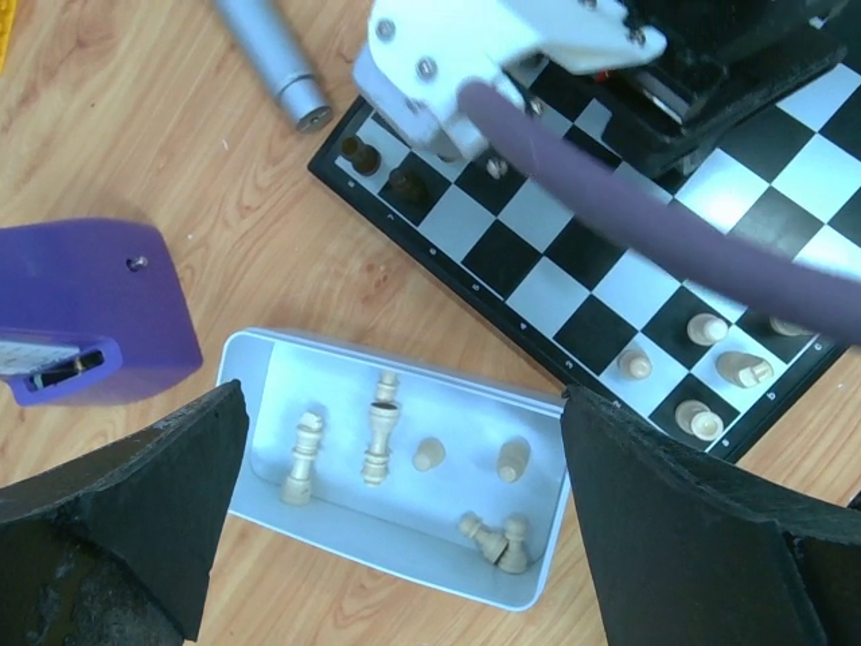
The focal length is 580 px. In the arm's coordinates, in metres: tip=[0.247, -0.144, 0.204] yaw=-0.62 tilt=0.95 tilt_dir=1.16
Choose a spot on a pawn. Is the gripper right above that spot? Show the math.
Pawn: at (491, 541)
Where the gripper would land: (498, 370)
Offset right in the image ~ -0.001 m
Offset up in the image ~ -0.095 m
Image right, in the arm's axes = (cos(yaw), sin(yaw)) = (cos(-0.62), sin(-0.62)) = (0.814, -0.581)
Image up, in the arm's axes = (-sin(yaw), cos(yaw)) = (0.581, 0.814)
Move = offset right * image right + offset up * image up = -0.001 * (0.814, -0.581) + (-0.095) * (0.581, 0.814) = (-0.056, -0.077) m
Goal = tip + move = (0.247, -0.144) + (-0.056, -0.077) = (0.191, -0.221) m
Length of the move = sqrt((-0.056)**2 + (-0.077)**2) = 0.095 m
Lined up (within 0.02 m)? 0.095 >= 0.02, so no
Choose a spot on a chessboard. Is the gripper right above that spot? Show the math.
Chessboard: at (832, 181)
Where the gripper would land: (498, 370)
Offset right in the image ~ 0.163 m
Offset up in the image ~ 0.095 m
Image right, in the arm's axes = (cos(yaw), sin(yaw)) = (cos(-0.62), sin(-0.62)) = (0.814, -0.581)
Image up, in the arm's axes = (-sin(yaw), cos(yaw)) = (0.581, 0.814)
Move = offset right * image right + offset up * image up = 0.163 * (0.814, -0.581) + 0.095 * (0.581, 0.814) = (0.188, -0.017) m
Goal = tip + move = (0.247, -0.144) + (0.188, -0.017) = (0.435, -0.161) m
Length of the move = sqrt(0.188**2 + (-0.017)**2) = 0.189 m
Lined up (within 0.02 m)? 0.189 >= 0.02, so no
